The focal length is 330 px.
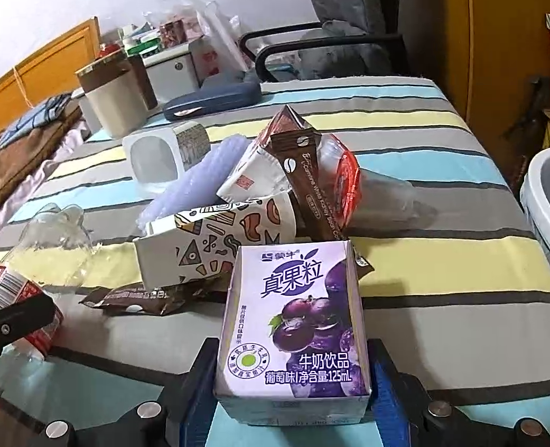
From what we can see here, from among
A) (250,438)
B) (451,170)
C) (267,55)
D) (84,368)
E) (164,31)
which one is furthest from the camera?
(164,31)

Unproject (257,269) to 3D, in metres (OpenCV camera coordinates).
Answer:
(-0.007, 0.019, 0.131)

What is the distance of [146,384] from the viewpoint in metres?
0.138

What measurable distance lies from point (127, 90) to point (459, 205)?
46.4 centimetres

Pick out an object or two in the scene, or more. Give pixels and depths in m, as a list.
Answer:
- purple grape milk carton (294,323): 0.107 m
- brown coffee carton (307,170): 0.173 m
- brown coffee wrapper (138,298): 0.174 m

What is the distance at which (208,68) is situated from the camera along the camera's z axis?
1.019 m

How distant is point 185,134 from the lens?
26.2cm

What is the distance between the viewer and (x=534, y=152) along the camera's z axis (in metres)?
0.613

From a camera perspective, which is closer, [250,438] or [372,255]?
[250,438]

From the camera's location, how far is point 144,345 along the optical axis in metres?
0.157

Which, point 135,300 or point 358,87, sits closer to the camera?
point 135,300

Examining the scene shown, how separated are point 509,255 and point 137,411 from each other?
0.195 m

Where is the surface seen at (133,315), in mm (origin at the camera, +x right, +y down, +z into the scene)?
(-85, 52, 175)

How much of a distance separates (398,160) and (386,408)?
210 millimetres

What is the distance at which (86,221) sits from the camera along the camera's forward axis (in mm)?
281

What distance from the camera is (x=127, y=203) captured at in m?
0.286

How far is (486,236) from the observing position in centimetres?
16.8

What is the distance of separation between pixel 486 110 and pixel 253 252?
27.80 inches
